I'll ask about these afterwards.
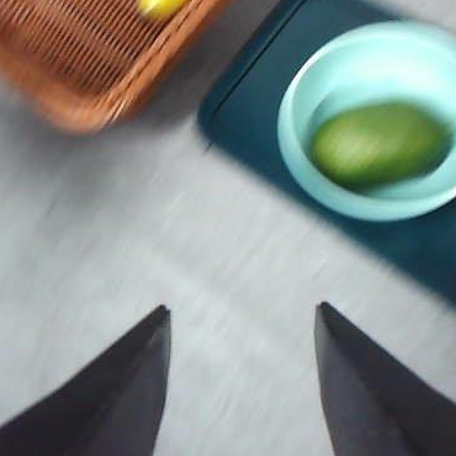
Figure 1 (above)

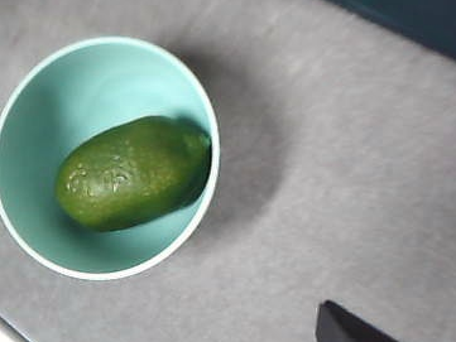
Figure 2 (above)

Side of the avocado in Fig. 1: right.
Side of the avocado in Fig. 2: left.
